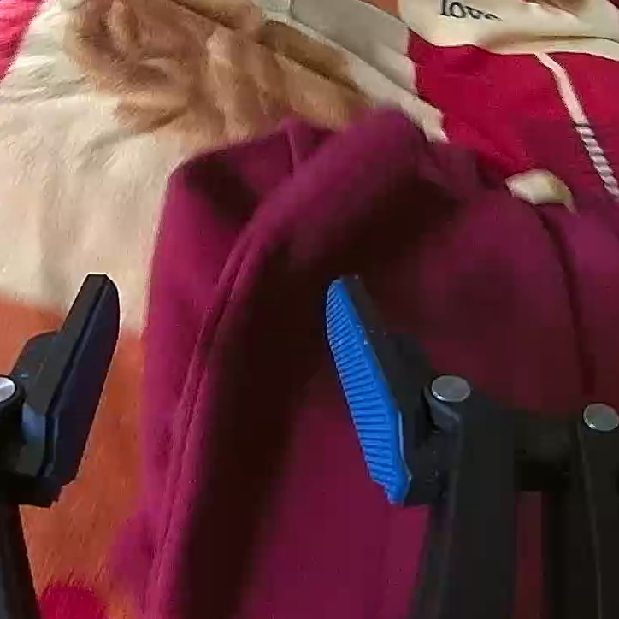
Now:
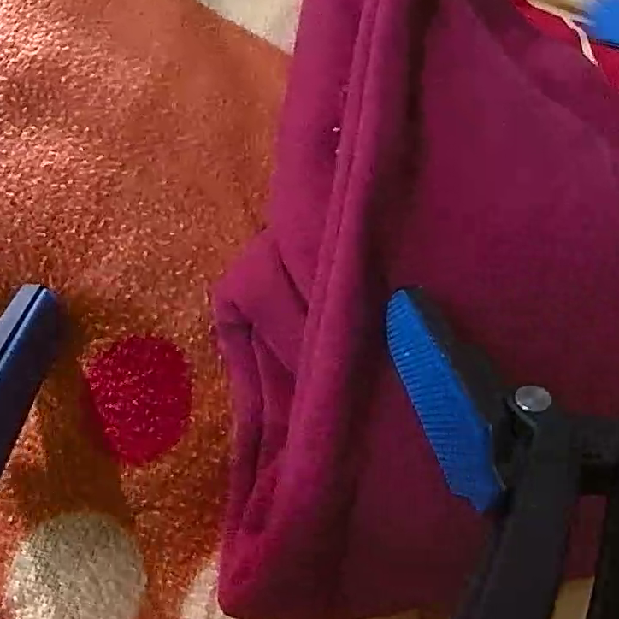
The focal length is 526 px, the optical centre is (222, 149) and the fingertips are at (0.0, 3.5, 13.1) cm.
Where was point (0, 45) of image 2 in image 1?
out of view
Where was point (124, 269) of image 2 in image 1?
[42, 536]
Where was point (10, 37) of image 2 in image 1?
out of view
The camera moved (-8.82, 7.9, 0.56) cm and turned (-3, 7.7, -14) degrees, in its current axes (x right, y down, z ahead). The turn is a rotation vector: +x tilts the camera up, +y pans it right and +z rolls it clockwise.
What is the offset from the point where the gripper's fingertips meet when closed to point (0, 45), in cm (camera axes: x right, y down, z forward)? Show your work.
Same point in image 1: out of view, so can't triangulate
Depth ≈ 13.9 cm
Right of the camera ≈ -6.4 cm
Down from the camera ≈ -3.0 cm
From the fingertips = (right, down, depth) − fingertips = (-6.4, -3.0, 13.9) − (0.0, 3.5, 13.1) = (-6.4, -6.5, 0.8) cm
Between the fingers? no
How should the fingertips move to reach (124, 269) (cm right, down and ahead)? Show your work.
Same point in image 1: (42, 536)
Lens distortion: too large to triangulate
Depth ≈ 12.8 cm
Right of the camera = (x − centre x) × depth ÷ focal length = (124 − 222) × 12.8 ÷ 526 = -2.4 cm
Down from the camera = (y − centre y) × depth ÷ focal length = (269 − 149) × 12.8 ÷ 526 = 2.9 cm
From the fingertips = (right, down, depth) − fingertips = (-2.4, 2.9, 12.8) − (0.0, 3.5, 13.1) = (-2.4, -0.6, -0.3) cm
Between the fingers? maybe
